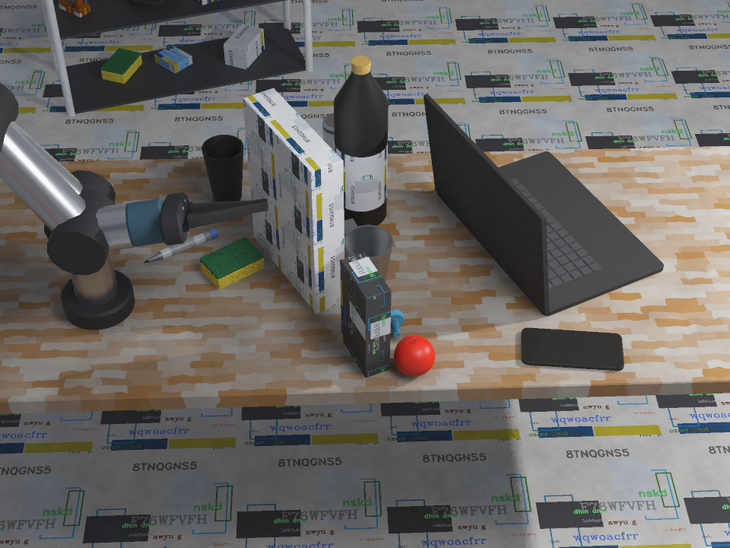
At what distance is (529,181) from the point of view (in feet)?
7.236

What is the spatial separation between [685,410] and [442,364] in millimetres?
990

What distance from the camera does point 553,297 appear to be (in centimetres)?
199.5

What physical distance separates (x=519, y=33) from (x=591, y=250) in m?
1.832

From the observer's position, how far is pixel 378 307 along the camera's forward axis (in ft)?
5.882

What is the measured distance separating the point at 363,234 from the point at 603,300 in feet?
1.309

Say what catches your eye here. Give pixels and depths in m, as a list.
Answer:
- bolt (396,322): 1.944 m

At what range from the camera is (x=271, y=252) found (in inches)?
81.34

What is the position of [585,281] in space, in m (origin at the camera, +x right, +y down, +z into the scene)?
(0.357, 0.013, 2.021)

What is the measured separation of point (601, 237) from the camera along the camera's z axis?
209.9cm

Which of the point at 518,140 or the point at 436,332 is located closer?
the point at 436,332

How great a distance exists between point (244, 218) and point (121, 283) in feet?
0.885

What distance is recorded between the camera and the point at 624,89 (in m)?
3.561

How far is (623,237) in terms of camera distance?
2099 millimetres

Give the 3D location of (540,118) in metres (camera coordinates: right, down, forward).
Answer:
(0.485, -0.430, 3.461)

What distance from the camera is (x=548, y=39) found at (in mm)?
3745

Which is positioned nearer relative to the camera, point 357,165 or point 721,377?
point 721,377

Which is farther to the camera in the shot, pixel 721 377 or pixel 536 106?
pixel 536 106
